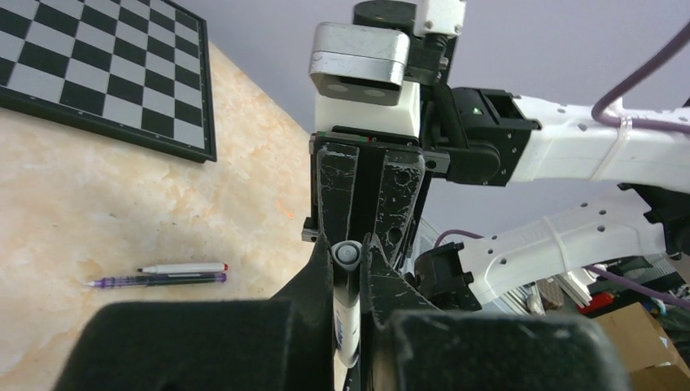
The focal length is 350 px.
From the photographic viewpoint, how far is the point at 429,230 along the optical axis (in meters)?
0.774

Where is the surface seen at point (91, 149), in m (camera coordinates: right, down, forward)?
(-0.261, -0.046, 0.350)

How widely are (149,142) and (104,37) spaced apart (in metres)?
0.153

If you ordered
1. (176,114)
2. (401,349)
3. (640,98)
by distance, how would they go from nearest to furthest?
1. (401,349)
2. (176,114)
3. (640,98)

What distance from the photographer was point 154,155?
1.305ft

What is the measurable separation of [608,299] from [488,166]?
4.256 meters

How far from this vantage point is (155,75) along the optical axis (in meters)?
0.439

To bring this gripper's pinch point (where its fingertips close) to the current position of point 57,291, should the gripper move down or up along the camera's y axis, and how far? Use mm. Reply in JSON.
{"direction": "down", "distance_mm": 54}

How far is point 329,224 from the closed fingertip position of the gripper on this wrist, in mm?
49

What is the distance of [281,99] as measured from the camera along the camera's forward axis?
68.5 centimetres

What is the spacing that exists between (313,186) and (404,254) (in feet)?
0.252

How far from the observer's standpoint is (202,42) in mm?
552

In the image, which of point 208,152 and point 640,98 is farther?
point 640,98

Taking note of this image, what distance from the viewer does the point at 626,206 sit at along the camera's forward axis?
361 millimetres

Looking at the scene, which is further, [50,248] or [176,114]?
[176,114]

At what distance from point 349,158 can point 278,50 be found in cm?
54.1

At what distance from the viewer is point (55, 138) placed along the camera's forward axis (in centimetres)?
33.2

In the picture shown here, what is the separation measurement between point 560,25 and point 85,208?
0.662 meters

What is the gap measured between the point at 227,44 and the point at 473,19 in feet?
1.439

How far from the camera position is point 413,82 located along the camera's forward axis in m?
0.171

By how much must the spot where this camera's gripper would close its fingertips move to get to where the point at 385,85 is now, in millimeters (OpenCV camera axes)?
(15, -68, 6)

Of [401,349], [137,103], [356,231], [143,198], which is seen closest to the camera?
[401,349]

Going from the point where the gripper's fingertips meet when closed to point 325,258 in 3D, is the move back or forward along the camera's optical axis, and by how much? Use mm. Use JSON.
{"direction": "back", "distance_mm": 38}

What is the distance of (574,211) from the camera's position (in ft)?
1.287

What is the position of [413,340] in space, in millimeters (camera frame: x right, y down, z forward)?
(7, 15, 37)

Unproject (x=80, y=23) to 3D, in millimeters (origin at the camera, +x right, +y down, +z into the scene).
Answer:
(-315, -201, 405)
